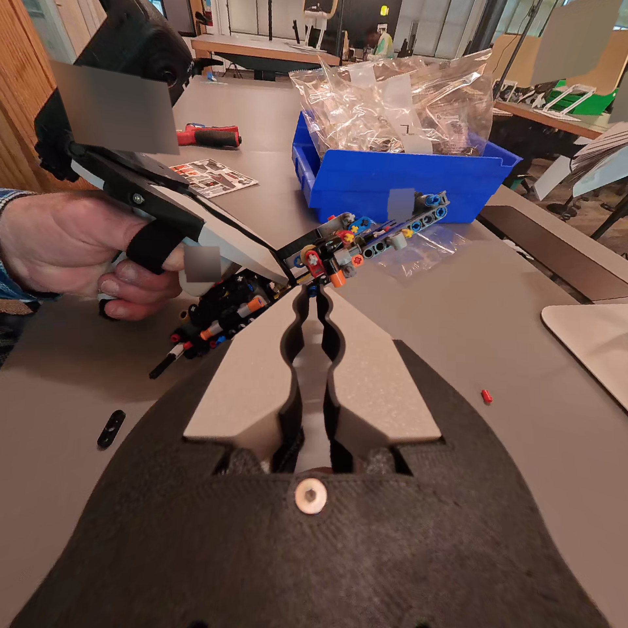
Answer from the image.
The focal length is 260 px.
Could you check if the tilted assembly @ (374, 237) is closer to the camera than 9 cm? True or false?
false
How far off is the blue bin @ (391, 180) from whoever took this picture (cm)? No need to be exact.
36
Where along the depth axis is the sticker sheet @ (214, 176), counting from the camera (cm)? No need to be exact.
48
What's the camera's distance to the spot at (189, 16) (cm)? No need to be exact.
186
